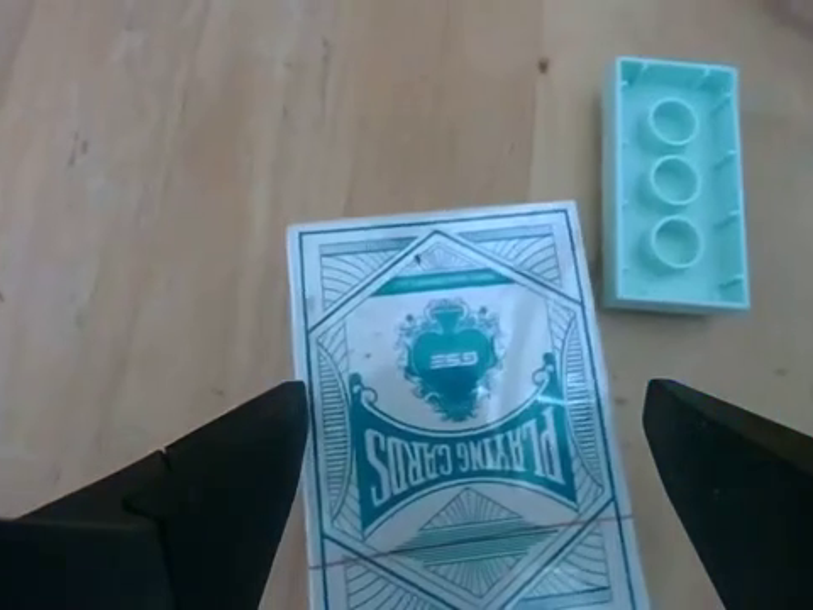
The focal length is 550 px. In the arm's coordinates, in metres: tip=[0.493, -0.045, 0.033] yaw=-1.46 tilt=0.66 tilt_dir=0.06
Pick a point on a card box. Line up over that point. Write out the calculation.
Card box: at (459, 412)
Spot straight below the gripper: (472, 402)
Gap right in the picture ≈ -0.002 m
Gap up in the picture ≈ -0.002 m
Picture right, in the arm's axes = (cos(yaw), sin(yaw)) = (cos(-1.46), sin(-1.46)) = (0.111, -0.994)
Picture up, in the arm's axes = (-sin(yaw), cos(yaw)) = (0.994, 0.111)
Move = gap right * picture right + gap up * picture up = -0.002 * (0.111, -0.994) + (-0.002) * (0.994, 0.111) = (-0.002, 0.002) m
Target = tip + move = (0.493, -0.045) + (-0.002, 0.002) = (0.491, -0.043) m
Distance to move = sqrt((-0.002)^2 + 0.002^2) = 0.003 m
Already lined up (within 0.02 m)? 0.003 < 0.02, so yes
